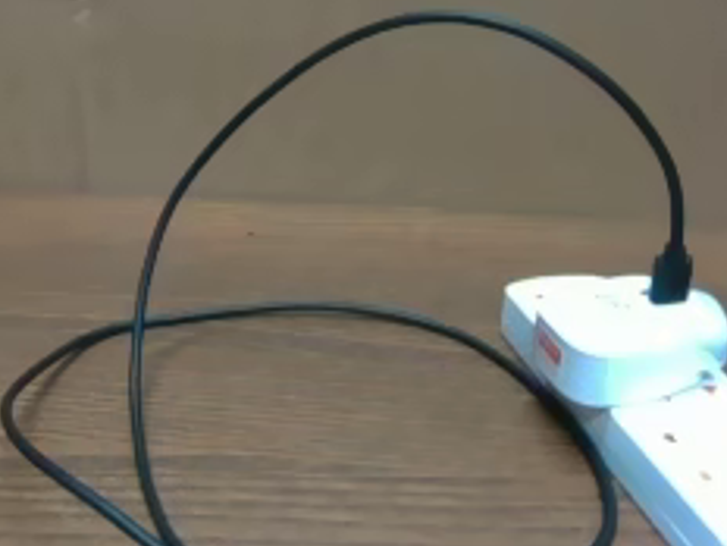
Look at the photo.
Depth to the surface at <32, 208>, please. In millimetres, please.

599 mm

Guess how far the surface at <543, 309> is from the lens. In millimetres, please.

420 mm

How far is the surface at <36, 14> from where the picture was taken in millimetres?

580 mm

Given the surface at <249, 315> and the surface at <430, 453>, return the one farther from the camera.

the surface at <249, 315>

